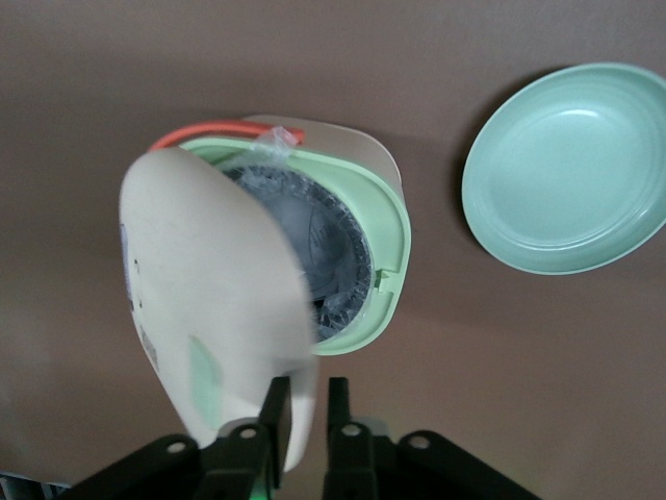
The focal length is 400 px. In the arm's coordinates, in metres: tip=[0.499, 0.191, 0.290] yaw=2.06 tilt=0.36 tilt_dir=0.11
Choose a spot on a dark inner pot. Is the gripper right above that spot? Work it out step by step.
Dark inner pot: at (317, 255)
Going straight down, the gripper lands at: (318, 365)
Gap right in the image ~ -0.019 m
Gap up in the image ~ -0.004 m
Image right, in the arm's axes = (cos(yaw), sin(yaw)) = (cos(2.06), sin(2.06)) = (-0.470, 0.883)
Image up, in the arm's axes = (-sin(yaw), cos(yaw)) = (-0.883, -0.470)
Move = gap right * image right + gap up * image up = -0.019 * (-0.470, 0.883) + (-0.004) * (-0.883, -0.470) = (0.012, -0.015) m
Goal = tip + move = (0.499, 0.191) + (0.012, -0.015) = (0.511, 0.176) m
Distance to move = sqrt(0.012**2 + (-0.015)**2) = 0.019 m
Lined up (within 0.02 m)? 0.019 < 0.02, so yes
